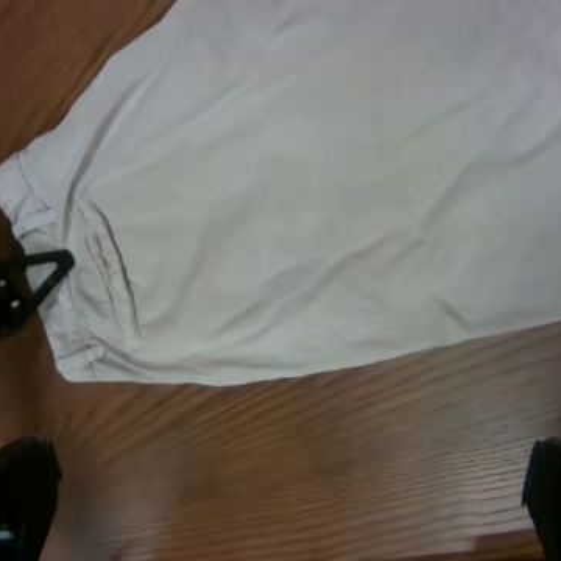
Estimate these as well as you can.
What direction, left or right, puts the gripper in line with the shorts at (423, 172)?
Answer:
right
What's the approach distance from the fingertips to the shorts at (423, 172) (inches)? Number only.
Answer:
9.9
